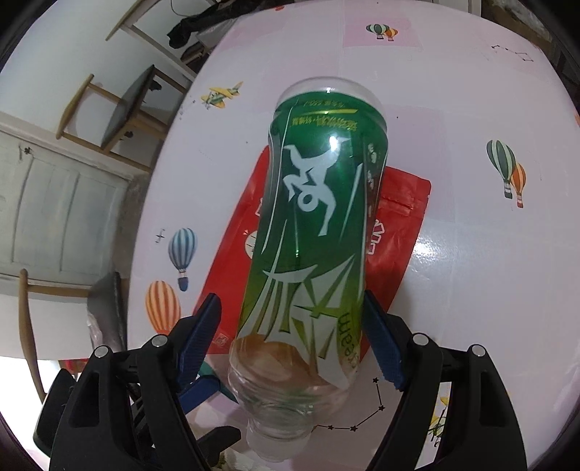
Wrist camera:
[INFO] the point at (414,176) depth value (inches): 5.2
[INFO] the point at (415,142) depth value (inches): 5.4
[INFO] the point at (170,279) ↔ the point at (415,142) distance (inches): 10.4
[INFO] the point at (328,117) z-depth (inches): 3.7
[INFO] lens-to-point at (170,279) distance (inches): 8.5
